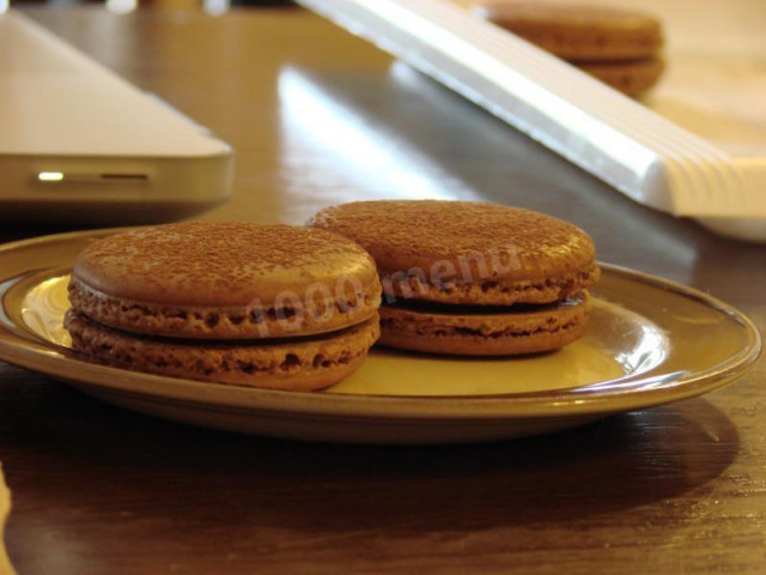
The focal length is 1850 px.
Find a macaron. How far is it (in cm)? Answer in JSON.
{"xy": [228, 303], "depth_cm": 30.1}
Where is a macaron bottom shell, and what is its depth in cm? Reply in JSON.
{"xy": [230, 356], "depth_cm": 30.3}
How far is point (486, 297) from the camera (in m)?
0.35
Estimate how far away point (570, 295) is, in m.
0.36
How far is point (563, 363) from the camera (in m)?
0.36
